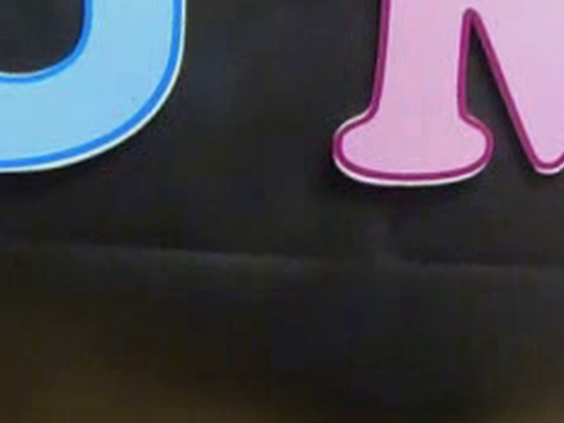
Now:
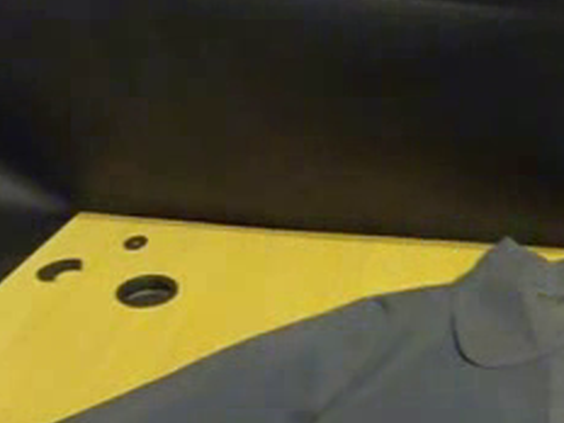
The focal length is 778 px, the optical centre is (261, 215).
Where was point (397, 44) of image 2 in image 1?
[210, 288]
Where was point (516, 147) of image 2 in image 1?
[324, 376]
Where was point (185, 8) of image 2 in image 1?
[11, 250]
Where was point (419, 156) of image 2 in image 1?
[232, 388]
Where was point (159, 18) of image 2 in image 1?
out of view
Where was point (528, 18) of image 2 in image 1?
[332, 261]
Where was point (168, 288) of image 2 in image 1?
out of view
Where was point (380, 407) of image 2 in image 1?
out of view
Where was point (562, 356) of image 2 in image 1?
out of view
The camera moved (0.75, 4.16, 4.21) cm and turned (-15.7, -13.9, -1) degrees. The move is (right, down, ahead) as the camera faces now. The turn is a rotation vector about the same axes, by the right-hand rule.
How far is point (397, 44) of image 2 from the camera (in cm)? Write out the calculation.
In image 1: (210, 288)
Lens distortion: too large to triangulate
Depth: about 55.9 cm
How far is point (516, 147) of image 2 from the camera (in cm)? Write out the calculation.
In image 1: (324, 376)
Lens distortion: too large to triangulate
Depth: about 59.0 cm
